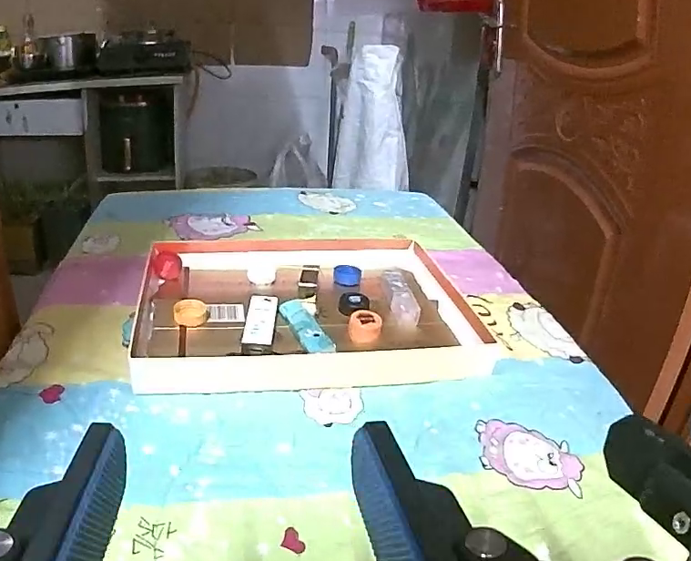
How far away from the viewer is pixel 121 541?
0.903 ft

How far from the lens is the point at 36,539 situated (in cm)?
7.2

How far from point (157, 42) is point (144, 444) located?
1688 millimetres

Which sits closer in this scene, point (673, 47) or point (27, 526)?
point (27, 526)

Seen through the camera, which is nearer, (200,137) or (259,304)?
(259,304)

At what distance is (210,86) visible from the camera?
2213 mm

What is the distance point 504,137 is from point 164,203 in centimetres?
84.3

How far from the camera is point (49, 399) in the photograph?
375 mm

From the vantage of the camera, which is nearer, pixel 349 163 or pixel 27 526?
pixel 27 526

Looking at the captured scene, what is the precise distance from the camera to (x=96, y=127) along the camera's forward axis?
178.7 centimetres

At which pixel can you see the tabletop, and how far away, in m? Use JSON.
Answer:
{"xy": [210, 473], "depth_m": 0.339}

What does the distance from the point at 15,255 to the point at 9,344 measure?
170.5cm

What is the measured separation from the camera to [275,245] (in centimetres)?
61.2

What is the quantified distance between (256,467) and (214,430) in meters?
0.047

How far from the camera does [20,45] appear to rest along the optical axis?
1.927m

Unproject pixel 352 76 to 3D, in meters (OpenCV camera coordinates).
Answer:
(0.039, -0.638, 1.677)

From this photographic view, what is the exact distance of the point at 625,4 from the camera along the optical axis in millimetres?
735

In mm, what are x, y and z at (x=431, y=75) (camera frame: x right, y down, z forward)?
(410, -904, 2361)
